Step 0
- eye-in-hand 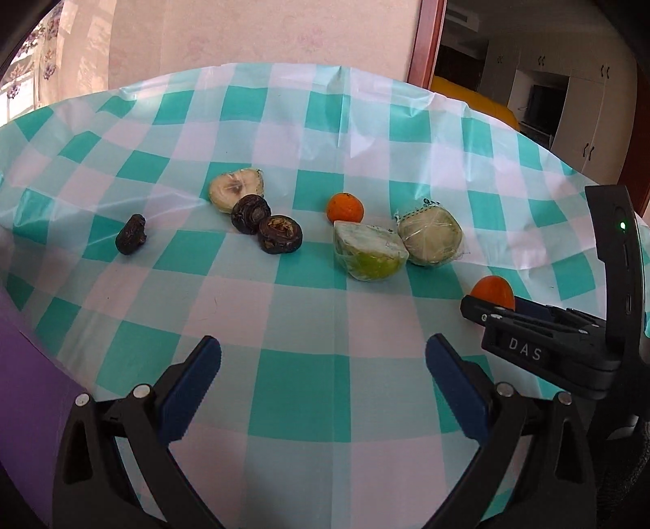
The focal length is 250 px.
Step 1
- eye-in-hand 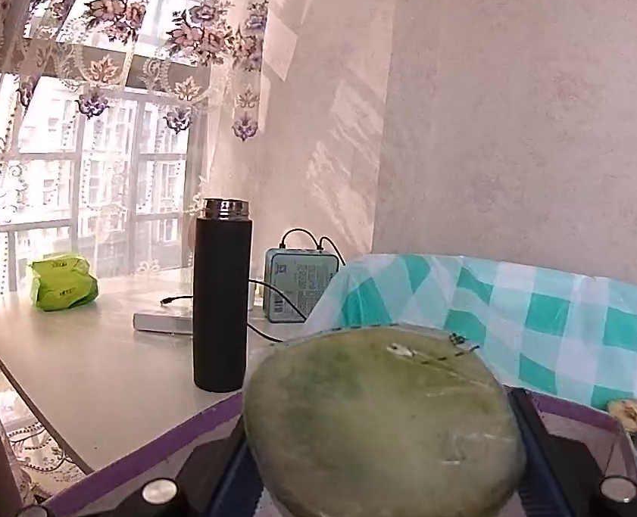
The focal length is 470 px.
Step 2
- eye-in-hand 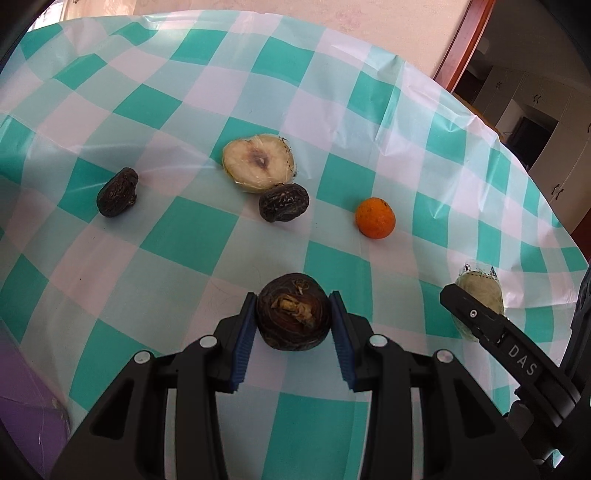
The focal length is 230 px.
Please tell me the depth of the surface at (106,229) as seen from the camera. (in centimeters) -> about 12.8 centimetres
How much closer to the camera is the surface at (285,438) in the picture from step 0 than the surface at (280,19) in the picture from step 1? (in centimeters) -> 97.7 centimetres
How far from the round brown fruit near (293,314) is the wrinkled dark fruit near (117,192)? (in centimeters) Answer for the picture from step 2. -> about 14.2 centimetres
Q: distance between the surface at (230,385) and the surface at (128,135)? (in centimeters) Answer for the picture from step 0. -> about 34.4 centimetres
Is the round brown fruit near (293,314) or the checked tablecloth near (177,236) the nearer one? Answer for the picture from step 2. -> the round brown fruit
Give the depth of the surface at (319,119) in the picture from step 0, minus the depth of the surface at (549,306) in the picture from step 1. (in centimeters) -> -31.6 centimetres
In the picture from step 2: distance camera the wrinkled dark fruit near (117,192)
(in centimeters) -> about 12.1 centimetres
